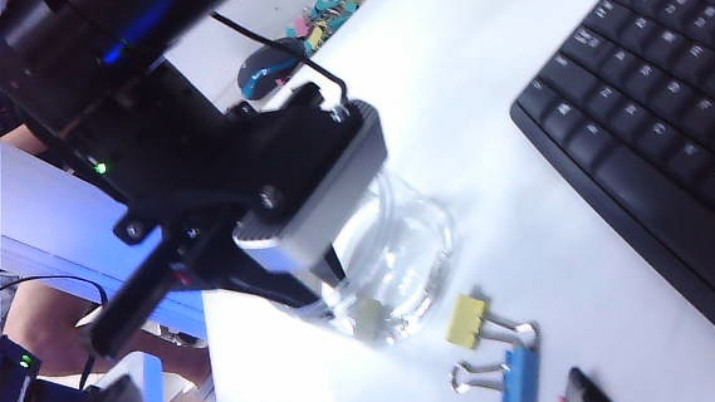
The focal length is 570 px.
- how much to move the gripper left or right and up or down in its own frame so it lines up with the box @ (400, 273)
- left 0.1 cm, then down 16.8 cm
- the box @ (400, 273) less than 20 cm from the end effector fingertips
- no
